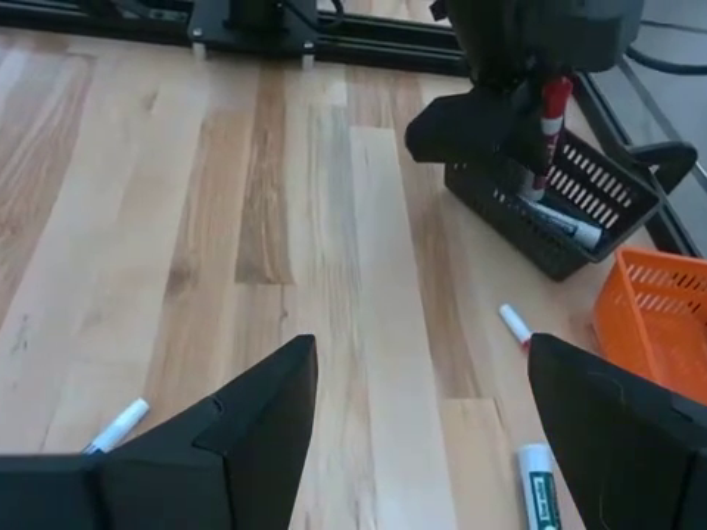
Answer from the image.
Prompt: At what distance from the camera does point (170,252) appear? Roughly is fine.
Response: The depth is 34 centimetres.

Prompt: At what distance from the camera does point (556,480) appear? Roughly is fine.
Response: The depth is 28 centimetres.

Prompt: At what distance from the camera does point (553,117) appear? Roughly is fine.
Response: The depth is 33 centimetres.

Prompt: At what distance from the camera does point (122,224) appear? Roughly is fine.
Response: The depth is 35 centimetres.

Prompt: At what distance from the camera does point (22,125) appear? Roughly is fine.
Response: The depth is 39 centimetres.

Prompt: At what distance from the camera does point (273,471) appear? Roughly is fine.
Response: The depth is 8 centimetres.

